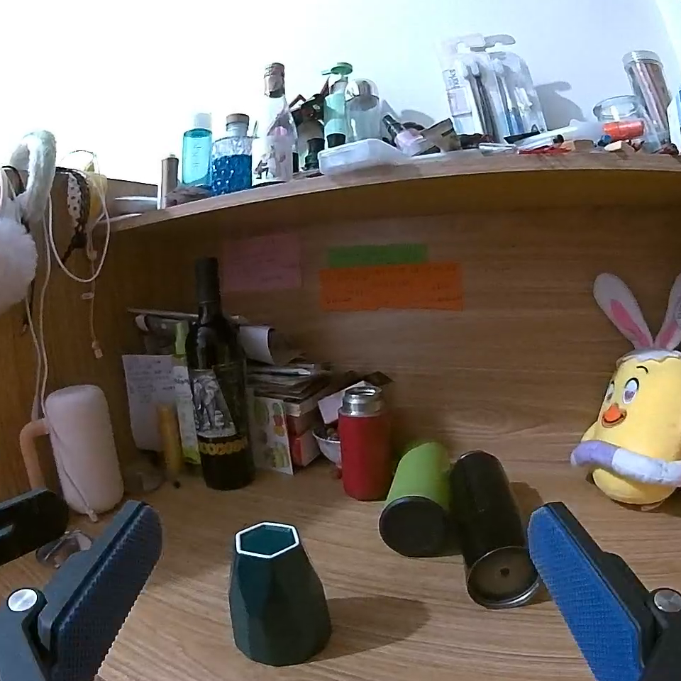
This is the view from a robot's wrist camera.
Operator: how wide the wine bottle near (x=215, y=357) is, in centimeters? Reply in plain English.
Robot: Just about 7.0 centimeters.
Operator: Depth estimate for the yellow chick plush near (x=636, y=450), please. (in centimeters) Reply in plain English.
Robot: Roughly 37.1 centimeters from the viewpoint.
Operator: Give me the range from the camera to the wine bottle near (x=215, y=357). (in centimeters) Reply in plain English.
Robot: I'd say 51.6 centimeters.
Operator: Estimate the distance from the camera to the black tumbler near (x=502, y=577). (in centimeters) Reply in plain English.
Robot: 30.5 centimeters from the camera.
